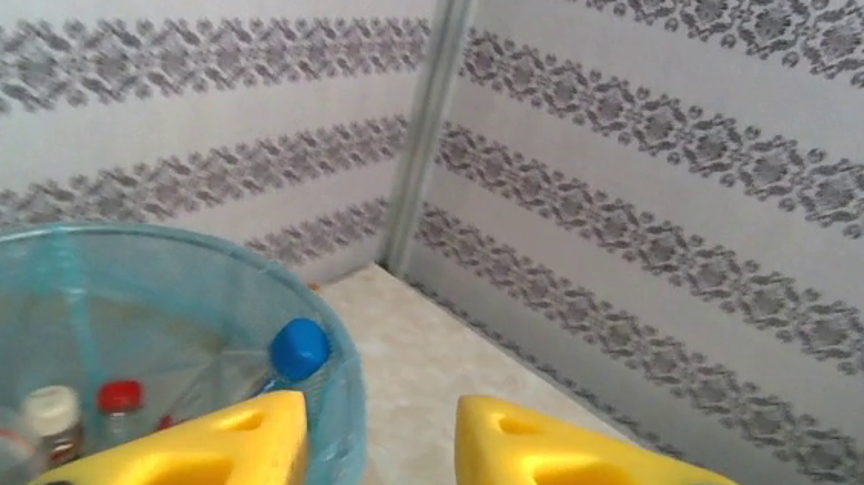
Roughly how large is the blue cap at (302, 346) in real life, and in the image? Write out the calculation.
Real size ≈ 3.5 cm
Opposite edges: (276, 373), (322, 327)
Size in pixels = √((322 - 276)² + (373 - 327)²) = 65 px
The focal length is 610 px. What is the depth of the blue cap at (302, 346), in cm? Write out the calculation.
Distance from the camera = focal length · real size / size in pixels = 610 · 3.5 / 65 = 32.8 cm
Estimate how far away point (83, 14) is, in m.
0.468
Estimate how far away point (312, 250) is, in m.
0.838
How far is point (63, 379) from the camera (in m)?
0.411
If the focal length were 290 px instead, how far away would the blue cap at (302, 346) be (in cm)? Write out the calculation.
Distance from the camera = focal length · real size / size in pixels = 290 · 3.5 / 65 = 15.6 cm
